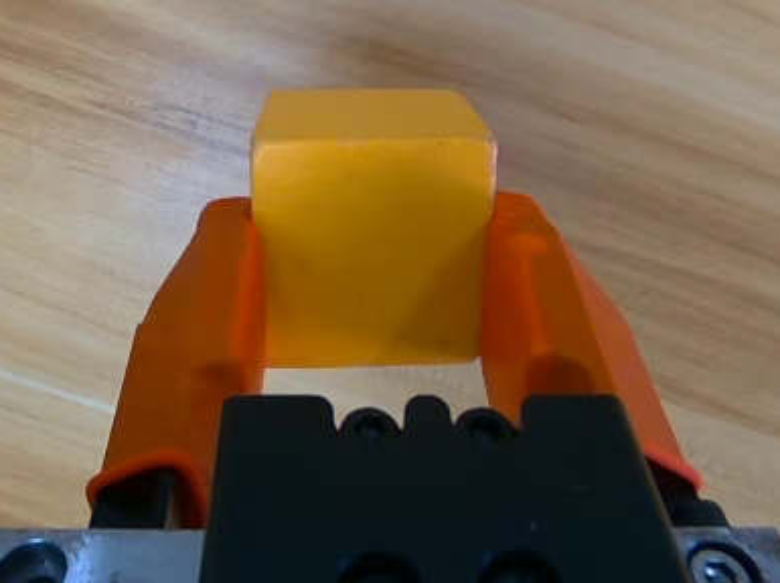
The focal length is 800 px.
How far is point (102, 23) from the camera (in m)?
0.236
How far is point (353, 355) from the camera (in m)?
0.140
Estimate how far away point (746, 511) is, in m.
0.262
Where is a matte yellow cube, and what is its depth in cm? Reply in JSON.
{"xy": [369, 181], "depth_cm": 12.9}
